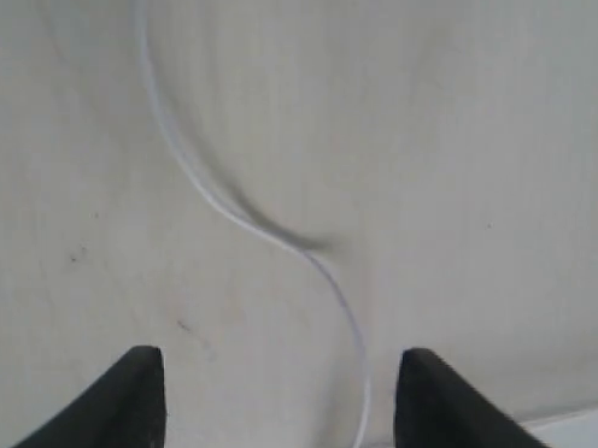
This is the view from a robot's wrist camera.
(1) How far apart are the spot at <469, 289> and the spot at <568, 80> in real space, point to point?
A) 5.7 cm
B) 2.3 cm
C) 3.6 cm
Solution: A
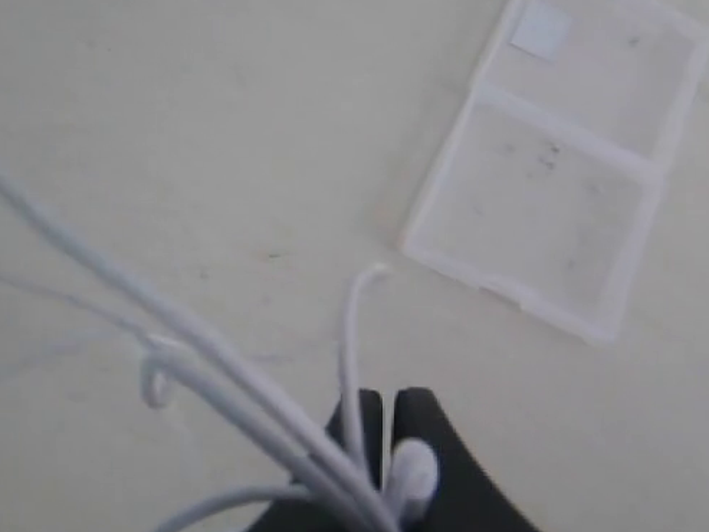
(2) How far apart are the spot at <620, 15> and the spot at <230, 108> in real space, point to point?
A) 47.7 cm
B) 32.4 cm
C) 14.9 cm
D) 22.0 cm
Solution: D
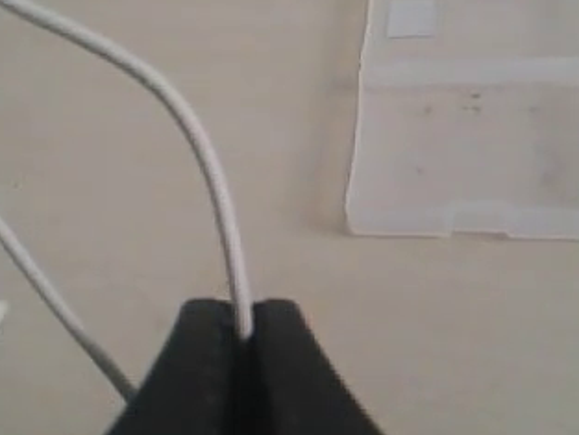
(3) How far apart are the spot at <261, 297> and the spot at <43, 421> in real space, point to point?
A) 2.7 cm
B) 10.2 cm
C) 5.2 cm
D) 1.4 cm
Solution: B
